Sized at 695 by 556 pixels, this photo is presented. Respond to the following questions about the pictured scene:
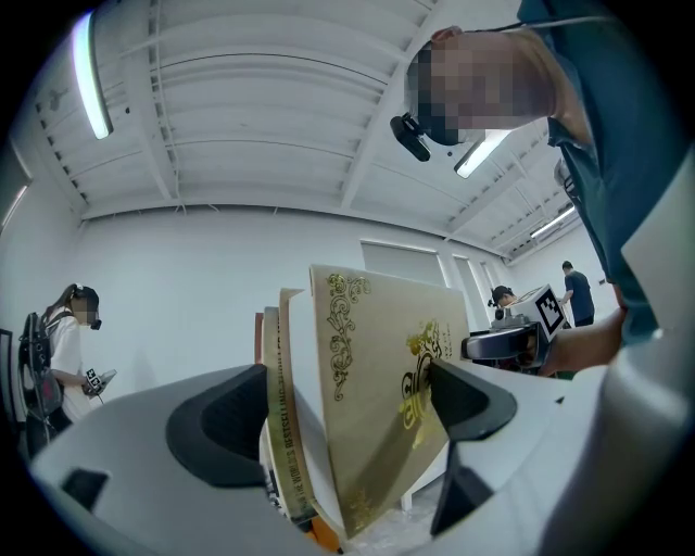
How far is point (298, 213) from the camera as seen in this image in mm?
1729

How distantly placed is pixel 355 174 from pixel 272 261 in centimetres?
110.7

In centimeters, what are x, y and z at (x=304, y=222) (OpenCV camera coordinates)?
(-49.1, -63.2, 170.8)

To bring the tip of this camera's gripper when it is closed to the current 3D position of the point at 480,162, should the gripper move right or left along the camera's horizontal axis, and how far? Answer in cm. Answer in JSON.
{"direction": "right", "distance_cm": 120.0}

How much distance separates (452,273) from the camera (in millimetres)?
2383

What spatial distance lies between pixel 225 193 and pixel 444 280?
3.14 metres

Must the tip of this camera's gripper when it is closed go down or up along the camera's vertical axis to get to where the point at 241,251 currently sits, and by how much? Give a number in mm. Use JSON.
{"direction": "up", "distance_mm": 314}

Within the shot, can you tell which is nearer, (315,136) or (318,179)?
(315,136)

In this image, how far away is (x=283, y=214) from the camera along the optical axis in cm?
165.9

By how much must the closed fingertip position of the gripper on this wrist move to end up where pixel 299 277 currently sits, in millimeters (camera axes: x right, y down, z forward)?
(-460, -73, 1328)

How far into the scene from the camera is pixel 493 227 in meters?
2.57

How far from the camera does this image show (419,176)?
5.242 feet

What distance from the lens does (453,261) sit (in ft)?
8.17

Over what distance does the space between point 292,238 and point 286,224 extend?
0.655 ft

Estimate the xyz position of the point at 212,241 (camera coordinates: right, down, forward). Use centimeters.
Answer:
(-129.7, -36.1, 126.6)

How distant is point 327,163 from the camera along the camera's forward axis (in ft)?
4.52

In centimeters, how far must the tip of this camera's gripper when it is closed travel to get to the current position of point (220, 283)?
151.4

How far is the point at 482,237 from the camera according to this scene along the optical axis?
2873mm

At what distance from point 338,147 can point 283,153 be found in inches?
19.52

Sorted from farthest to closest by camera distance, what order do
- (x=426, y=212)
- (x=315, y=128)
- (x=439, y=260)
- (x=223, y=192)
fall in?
(x=439, y=260) > (x=426, y=212) > (x=223, y=192) > (x=315, y=128)

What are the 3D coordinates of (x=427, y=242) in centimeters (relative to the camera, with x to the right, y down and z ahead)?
(124.3, -59.1, 244.2)

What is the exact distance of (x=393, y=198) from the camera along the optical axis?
188.2 centimetres

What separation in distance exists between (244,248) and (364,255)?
1321mm

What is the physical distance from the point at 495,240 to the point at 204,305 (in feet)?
16.50

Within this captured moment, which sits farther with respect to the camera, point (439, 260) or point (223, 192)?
point (439, 260)

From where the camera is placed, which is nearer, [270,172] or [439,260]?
[270,172]

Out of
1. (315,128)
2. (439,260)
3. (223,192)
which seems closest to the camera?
(315,128)
